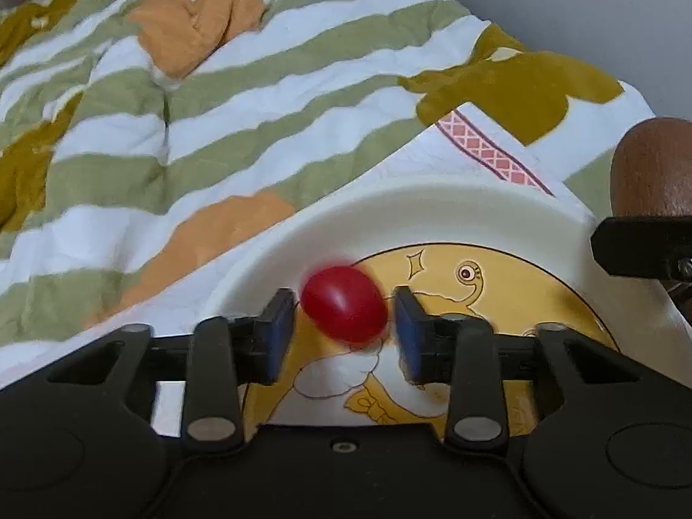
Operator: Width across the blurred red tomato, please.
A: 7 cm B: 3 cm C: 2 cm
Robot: B
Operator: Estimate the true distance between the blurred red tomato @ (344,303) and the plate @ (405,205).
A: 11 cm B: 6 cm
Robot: B
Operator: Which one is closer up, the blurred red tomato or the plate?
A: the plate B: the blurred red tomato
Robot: B
